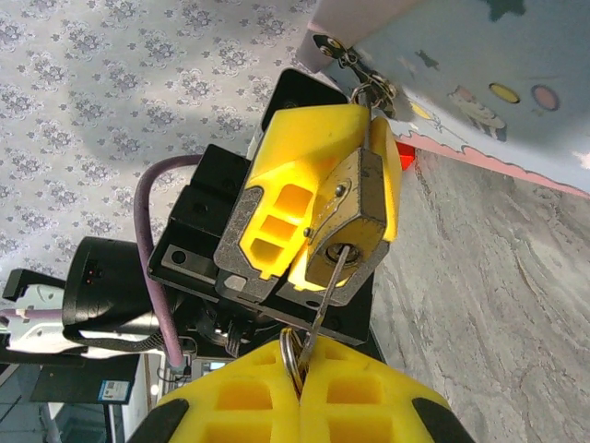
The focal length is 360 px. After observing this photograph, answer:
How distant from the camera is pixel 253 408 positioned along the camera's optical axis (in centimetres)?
7.2

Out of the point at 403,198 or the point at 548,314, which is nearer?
the point at 548,314

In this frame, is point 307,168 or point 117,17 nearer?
point 307,168

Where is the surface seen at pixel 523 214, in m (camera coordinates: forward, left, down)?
(0.197, -0.125, -0.004)

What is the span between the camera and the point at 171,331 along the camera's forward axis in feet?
0.640

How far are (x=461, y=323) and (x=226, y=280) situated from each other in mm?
188

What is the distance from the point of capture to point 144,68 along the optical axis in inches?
25.44

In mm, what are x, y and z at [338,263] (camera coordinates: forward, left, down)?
(89, -11, 10)

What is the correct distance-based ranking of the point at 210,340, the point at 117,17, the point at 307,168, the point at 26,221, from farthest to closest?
the point at 26,221 > the point at 117,17 > the point at 210,340 > the point at 307,168

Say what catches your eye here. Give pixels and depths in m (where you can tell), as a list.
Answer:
- padlock [355, 226]: 0.083 m
- round keyhole [342, 251]: 0.088 m
- wire ring [291, 353]
- key [324, 295]

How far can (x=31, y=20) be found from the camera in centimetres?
61.4

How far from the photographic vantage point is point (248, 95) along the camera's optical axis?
2.197 ft

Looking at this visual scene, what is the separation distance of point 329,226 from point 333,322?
0.079 metres

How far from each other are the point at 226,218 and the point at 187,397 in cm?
10.4

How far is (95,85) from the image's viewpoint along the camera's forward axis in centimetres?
65.2

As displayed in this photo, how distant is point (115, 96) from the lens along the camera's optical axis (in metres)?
0.660

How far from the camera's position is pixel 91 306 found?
0.196 m

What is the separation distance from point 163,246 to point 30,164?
718mm
